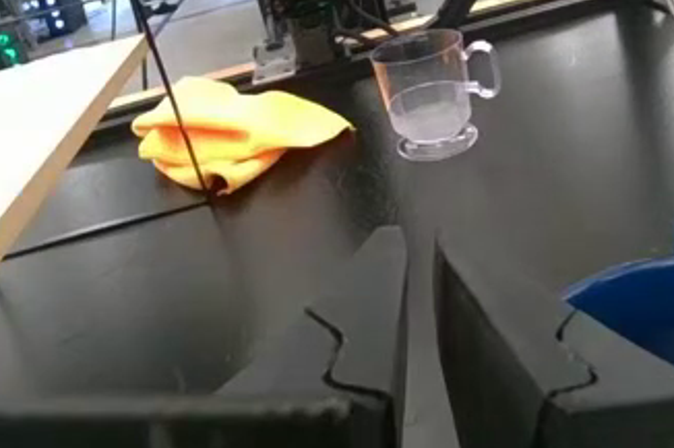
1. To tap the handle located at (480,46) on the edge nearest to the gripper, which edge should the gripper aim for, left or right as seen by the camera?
Left
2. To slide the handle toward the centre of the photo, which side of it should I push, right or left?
Right
